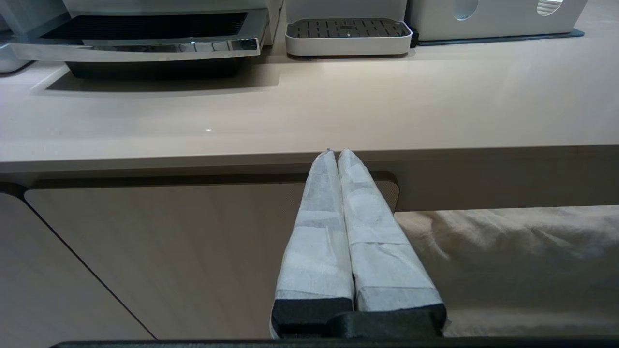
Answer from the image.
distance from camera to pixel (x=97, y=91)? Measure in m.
0.402 metres
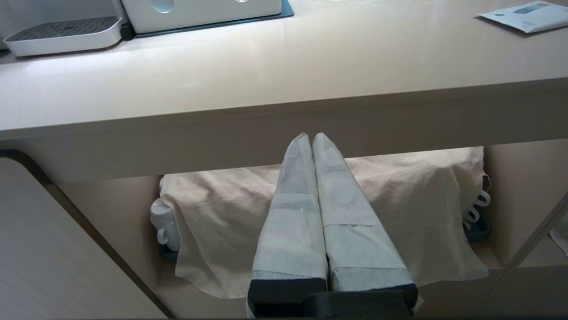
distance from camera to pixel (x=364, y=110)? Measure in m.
0.358 metres
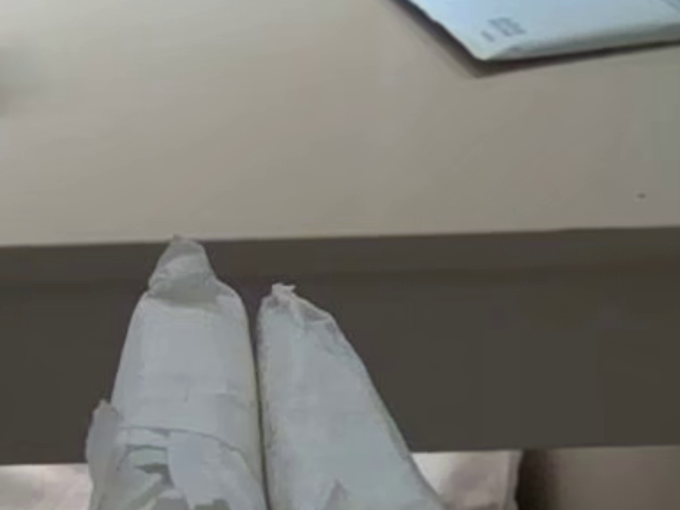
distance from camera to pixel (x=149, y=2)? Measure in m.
0.510 metres
